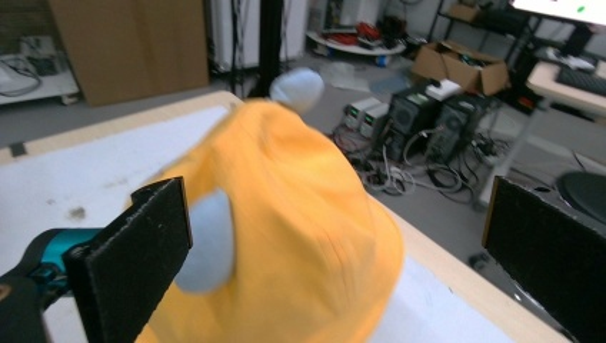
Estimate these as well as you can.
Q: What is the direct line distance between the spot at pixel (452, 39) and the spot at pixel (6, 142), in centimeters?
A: 365.4 cm.
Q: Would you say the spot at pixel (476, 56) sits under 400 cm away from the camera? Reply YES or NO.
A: YES.
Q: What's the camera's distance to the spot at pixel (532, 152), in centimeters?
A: 200.6 cm.
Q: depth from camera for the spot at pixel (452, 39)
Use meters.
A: 3.207 m.
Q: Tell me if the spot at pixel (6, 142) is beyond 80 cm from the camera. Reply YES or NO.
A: YES.
